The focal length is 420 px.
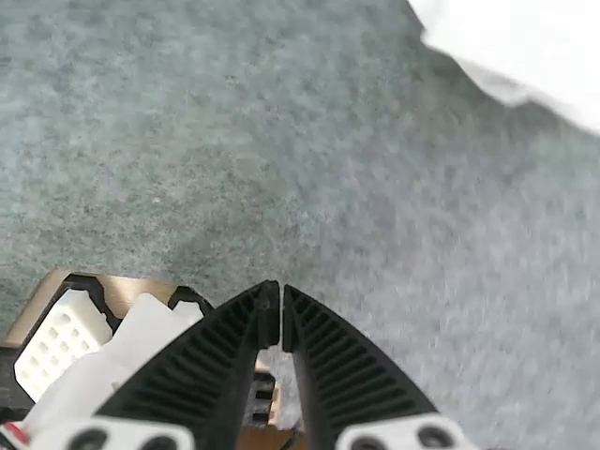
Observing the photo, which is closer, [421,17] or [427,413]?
[427,413]

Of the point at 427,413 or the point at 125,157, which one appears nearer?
the point at 427,413

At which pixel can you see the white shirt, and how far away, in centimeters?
(526, 46), 15.6 centimeters

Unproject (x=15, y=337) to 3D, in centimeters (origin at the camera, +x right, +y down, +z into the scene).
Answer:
(-16.0, 6.1, 23.0)

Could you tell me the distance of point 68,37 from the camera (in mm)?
173

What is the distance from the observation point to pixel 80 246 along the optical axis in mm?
208

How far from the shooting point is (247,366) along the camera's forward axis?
0.352ft

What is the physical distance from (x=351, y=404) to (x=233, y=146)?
0.136 m

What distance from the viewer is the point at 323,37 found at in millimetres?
177

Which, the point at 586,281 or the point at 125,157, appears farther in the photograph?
the point at 586,281

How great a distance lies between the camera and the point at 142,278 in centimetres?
22.0

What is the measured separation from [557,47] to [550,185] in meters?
0.072

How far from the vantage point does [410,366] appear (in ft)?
0.801

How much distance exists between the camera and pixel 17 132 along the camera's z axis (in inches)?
7.37

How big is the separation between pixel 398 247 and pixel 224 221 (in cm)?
8.8

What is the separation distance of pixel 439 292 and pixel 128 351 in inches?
6.02

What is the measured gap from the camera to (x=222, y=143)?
0.631 feet

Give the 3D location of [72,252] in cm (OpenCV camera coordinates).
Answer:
(-11.6, 1.3, 20.9)
